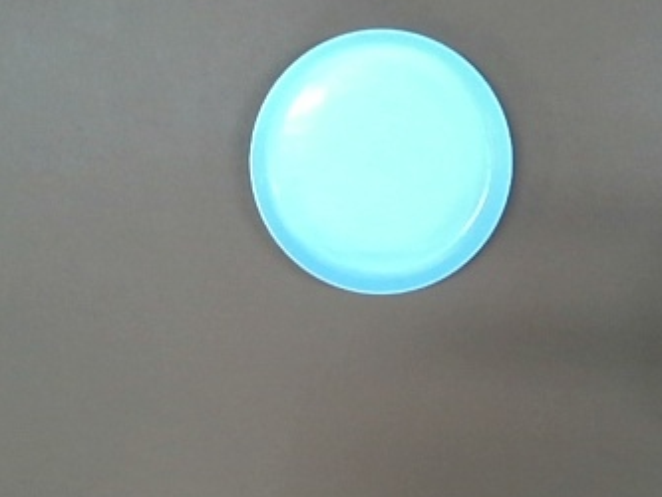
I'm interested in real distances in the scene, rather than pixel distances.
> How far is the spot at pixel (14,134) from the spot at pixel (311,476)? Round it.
34 centimetres
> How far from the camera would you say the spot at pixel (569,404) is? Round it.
58 centimetres
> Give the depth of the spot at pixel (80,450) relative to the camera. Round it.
61 centimetres
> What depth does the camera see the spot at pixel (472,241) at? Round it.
55 centimetres
